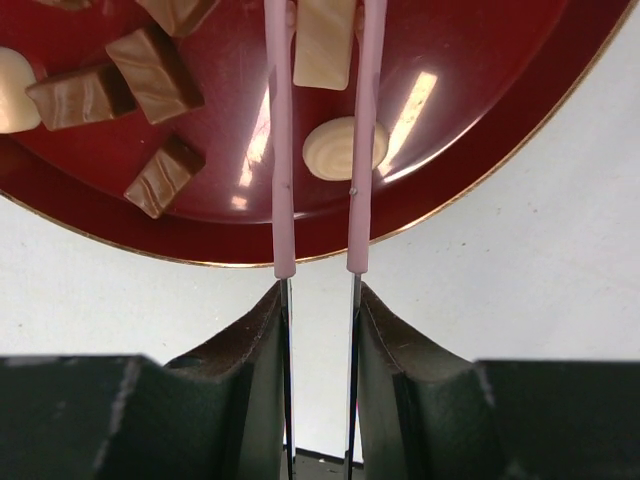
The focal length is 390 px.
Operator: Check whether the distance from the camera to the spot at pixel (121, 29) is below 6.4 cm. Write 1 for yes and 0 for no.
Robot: 0
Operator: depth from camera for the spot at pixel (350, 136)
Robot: 16.5 cm.
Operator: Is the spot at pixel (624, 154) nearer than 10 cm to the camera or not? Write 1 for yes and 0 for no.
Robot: 0
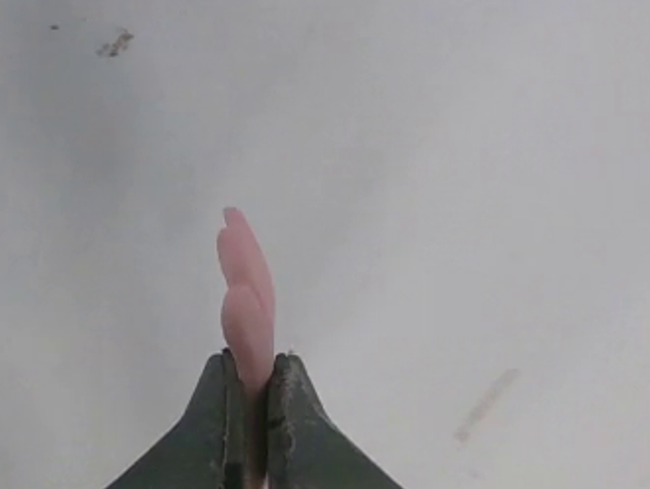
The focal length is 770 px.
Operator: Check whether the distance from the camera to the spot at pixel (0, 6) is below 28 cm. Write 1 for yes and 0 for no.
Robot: 1
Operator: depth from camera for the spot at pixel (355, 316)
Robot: 20.5 cm.
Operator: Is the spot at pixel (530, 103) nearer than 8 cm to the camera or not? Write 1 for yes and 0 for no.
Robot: 0
